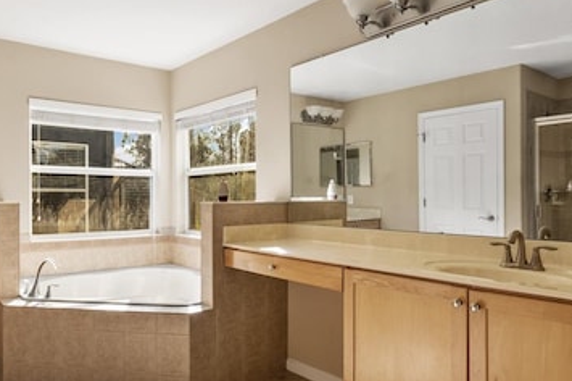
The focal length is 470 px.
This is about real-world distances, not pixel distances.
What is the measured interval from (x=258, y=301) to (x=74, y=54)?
2487 millimetres

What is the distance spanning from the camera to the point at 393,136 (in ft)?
8.40

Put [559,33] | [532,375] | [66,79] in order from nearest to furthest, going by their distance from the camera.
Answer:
1. [532,375]
2. [559,33]
3. [66,79]

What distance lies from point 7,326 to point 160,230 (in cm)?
173

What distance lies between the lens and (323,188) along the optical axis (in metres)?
2.94

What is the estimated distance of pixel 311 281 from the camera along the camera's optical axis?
2175 mm

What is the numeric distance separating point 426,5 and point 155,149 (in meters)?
2.63

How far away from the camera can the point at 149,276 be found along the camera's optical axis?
3719 mm

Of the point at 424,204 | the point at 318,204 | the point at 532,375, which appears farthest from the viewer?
the point at 318,204

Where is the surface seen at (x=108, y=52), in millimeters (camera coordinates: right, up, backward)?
(-1456, 1124, -3662)

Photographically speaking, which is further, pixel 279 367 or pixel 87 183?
pixel 87 183

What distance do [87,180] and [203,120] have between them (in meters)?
1.12

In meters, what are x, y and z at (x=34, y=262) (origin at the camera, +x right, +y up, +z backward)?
(-1.96, -0.56, -3.39)

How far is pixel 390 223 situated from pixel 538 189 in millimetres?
710

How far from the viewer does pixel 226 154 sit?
3.90 m

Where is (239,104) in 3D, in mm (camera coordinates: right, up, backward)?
(-375, 658, -3566)

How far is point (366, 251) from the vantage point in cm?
250

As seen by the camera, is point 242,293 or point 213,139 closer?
point 242,293

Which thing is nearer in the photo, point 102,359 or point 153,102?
point 102,359

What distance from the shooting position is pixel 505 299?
1560 millimetres

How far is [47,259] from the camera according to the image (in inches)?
134

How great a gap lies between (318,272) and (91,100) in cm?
261

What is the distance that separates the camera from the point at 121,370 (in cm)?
253
